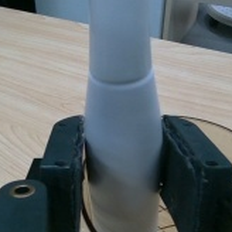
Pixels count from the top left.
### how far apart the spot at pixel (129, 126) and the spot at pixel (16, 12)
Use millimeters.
492 millimeters

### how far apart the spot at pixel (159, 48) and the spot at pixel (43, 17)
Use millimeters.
205 millimeters

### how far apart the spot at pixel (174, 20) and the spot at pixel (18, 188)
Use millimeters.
1527 millimeters

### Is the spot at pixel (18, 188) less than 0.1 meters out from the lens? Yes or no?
yes

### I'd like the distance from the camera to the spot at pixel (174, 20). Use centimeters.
149.0 centimeters

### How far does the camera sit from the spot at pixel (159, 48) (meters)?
0.409 meters

